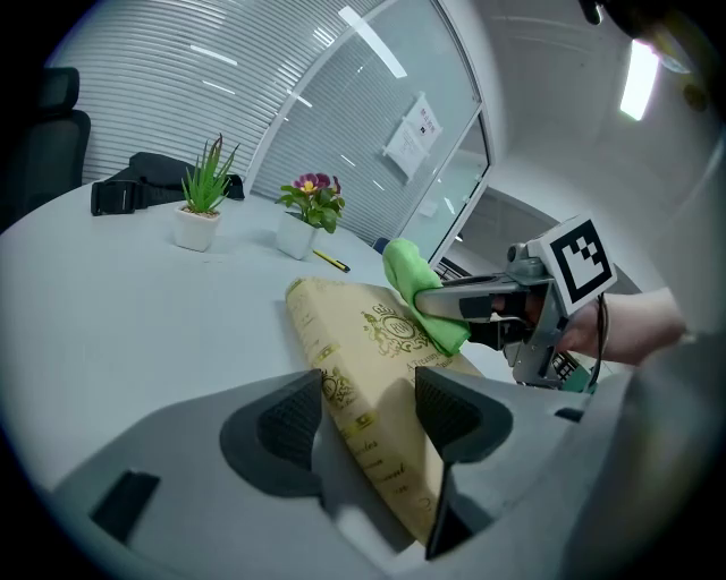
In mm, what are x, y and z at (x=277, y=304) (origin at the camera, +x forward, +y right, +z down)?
(168, -94, 18)

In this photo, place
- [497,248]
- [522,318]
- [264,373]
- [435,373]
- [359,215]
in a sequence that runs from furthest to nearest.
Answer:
1. [497,248]
2. [359,215]
3. [522,318]
4. [264,373]
5. [435,373]

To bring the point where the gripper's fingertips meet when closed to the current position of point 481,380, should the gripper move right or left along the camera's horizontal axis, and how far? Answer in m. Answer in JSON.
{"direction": "right", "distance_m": 0.043}

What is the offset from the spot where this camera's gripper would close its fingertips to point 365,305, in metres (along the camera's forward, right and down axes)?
(0.058, -0.008, -0.036)

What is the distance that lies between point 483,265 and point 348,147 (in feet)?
11.49

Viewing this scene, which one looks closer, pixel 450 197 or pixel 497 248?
pixel 450 197

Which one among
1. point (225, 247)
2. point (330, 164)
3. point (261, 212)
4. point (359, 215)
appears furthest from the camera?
point (359, 215)

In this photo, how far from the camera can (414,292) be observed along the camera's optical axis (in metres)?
0.18

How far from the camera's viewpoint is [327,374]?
4.19 inches

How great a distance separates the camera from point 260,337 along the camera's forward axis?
0.12 m

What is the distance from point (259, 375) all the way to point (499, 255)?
3.96 m

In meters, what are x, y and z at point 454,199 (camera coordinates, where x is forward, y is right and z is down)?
(1.679, 0.991, -0.992)

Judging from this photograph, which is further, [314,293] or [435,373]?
[314,293]

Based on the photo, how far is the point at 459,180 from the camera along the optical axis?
1.52m

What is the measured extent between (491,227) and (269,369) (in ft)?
12.90

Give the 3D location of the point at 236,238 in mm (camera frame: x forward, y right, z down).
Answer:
(233, -210, -80)

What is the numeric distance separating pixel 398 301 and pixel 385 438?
16.3 cm

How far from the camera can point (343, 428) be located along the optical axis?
3.27 inches

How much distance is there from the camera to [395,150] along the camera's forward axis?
820mm

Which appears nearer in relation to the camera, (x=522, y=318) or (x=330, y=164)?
(x=522, y=318)

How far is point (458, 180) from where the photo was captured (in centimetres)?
150.9

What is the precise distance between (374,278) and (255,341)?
335mm

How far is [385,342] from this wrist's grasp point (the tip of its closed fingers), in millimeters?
26

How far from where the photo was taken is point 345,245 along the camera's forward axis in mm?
580

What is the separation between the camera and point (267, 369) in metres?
0.10

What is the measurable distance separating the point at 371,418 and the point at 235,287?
172 mm

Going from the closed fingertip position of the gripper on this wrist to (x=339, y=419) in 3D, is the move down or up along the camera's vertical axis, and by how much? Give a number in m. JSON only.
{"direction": "down", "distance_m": 0.025}
